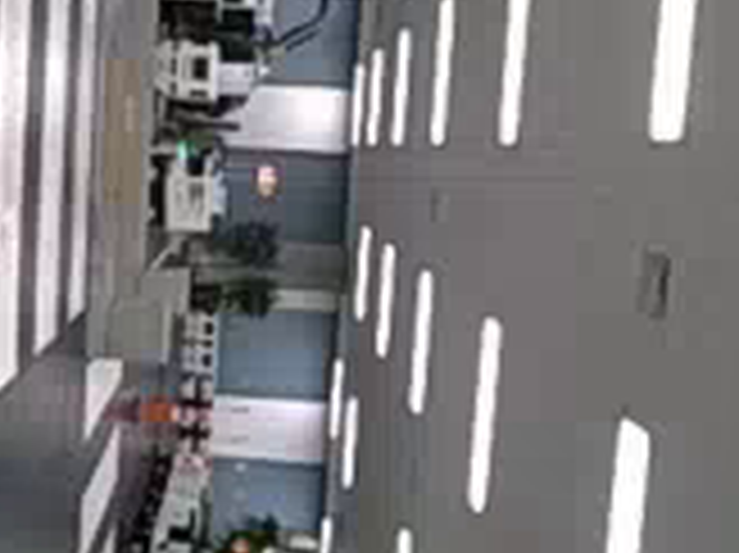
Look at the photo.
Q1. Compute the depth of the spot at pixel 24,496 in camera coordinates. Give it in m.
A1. Its depth is about 4.84 m.

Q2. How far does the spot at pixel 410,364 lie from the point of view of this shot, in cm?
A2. Estimated at 939 cm.

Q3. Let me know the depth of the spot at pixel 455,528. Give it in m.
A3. Roughly 7.35 m from the viewpoint.

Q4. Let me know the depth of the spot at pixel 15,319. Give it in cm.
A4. Roughly 434 cm from the viewpoint.

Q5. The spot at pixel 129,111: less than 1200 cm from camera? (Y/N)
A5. Y.

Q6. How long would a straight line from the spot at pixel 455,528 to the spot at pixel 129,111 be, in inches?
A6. Roughly 150 in in a straight line.

